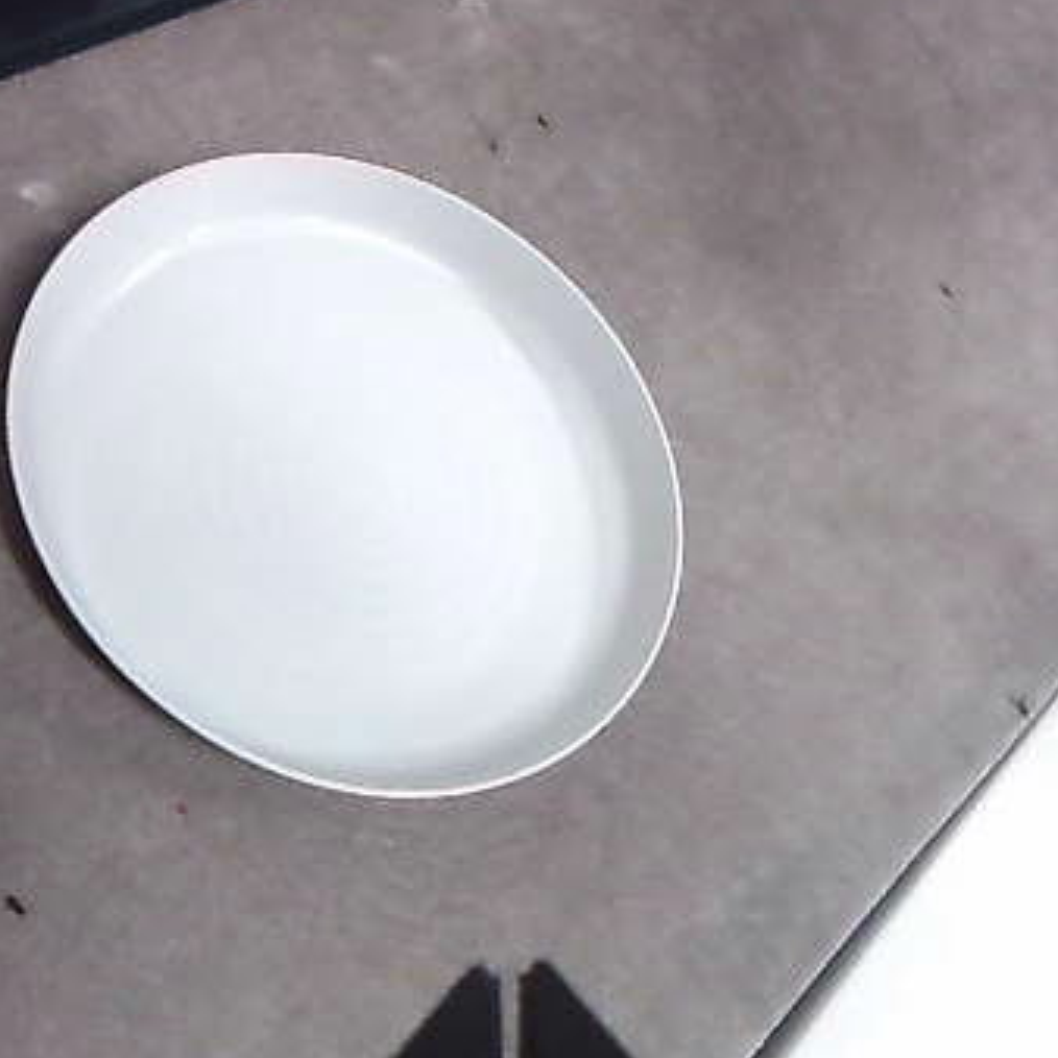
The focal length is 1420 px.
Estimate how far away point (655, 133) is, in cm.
49.2
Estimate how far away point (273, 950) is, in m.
0.341
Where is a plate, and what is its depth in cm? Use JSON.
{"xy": [339, 474], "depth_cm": 38.8}
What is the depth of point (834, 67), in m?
0.547
